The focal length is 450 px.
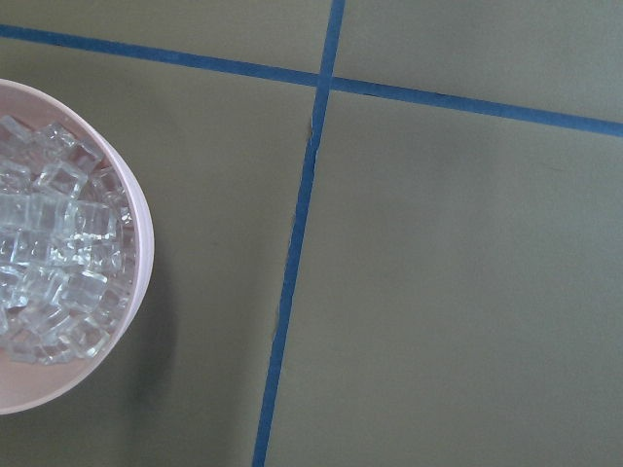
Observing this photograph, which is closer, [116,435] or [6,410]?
[6,410]

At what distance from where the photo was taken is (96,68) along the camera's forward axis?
0.35 meters

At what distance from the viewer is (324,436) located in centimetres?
35.9

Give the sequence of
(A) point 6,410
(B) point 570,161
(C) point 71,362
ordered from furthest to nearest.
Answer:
(B) point 570,161 → (C) point 71,362 → (A) point 6,410

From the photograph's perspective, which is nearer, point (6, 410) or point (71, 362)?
point (6, 410)

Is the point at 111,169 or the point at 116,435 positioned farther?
the point at 116,435

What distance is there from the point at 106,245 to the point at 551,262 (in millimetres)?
329

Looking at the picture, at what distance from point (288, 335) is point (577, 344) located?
22.6cm

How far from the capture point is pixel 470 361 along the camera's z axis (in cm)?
35.3

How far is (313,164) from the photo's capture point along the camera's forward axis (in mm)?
352

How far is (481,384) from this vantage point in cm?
35.4

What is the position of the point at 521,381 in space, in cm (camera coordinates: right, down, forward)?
(16.4, 11.8, 35.3)

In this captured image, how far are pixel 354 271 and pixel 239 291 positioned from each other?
3.63 inches

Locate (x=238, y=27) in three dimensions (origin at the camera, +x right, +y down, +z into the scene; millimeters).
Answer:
(-57, -159, 350)

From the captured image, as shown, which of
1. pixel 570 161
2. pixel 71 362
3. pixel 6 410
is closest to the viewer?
pixel 6 410

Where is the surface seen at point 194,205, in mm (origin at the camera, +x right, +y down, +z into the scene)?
(-94, -21, 356)

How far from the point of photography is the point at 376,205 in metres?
0.35

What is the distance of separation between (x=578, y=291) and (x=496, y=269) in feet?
0.21

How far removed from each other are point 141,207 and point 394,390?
23.4 centimetres

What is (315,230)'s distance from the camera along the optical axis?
0.35 m

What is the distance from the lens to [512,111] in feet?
1.13

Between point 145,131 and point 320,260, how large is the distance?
0.17 meters

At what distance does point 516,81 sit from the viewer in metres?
0.34
